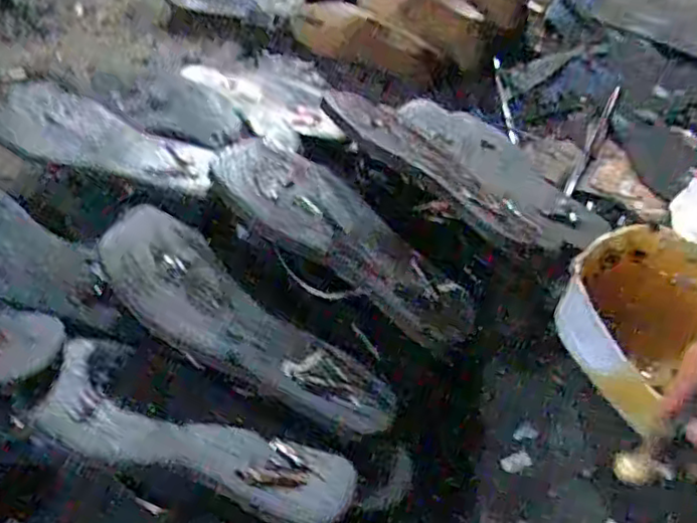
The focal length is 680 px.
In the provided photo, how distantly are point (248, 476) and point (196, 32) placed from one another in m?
0.705

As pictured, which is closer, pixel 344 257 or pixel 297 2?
pixel 344 257

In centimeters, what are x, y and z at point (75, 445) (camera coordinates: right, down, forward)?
(-18.5, 12.5, 47.1)

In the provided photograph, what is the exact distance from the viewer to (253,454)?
0.481 meters

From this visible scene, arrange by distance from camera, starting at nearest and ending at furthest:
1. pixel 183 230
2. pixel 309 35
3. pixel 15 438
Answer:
pixel 15 438 → pixel 183 230 → pixel 309 35

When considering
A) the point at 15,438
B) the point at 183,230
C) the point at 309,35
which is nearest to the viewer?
the point at 15,438

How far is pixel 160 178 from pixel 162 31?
493 millimetres

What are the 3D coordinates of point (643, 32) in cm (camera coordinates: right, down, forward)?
(41.1, -31.9, 93.2)

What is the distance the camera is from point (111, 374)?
1.628 feet

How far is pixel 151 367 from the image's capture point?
500mm

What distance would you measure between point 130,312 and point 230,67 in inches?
21.11

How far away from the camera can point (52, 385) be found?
492mm

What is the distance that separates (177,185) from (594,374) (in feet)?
1.269

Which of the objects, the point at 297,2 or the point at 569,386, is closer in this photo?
the point at 569,386

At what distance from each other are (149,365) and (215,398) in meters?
0.054

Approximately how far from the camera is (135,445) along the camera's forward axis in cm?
47.5

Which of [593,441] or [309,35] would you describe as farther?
[309,35]

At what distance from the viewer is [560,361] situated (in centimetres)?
59.2

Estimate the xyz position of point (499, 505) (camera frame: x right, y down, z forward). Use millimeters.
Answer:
(125, 202, 558)

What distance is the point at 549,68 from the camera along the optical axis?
3.035 ft

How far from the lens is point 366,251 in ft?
1.853

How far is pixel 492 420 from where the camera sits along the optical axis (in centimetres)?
58.6

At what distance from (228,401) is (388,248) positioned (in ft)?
0.598
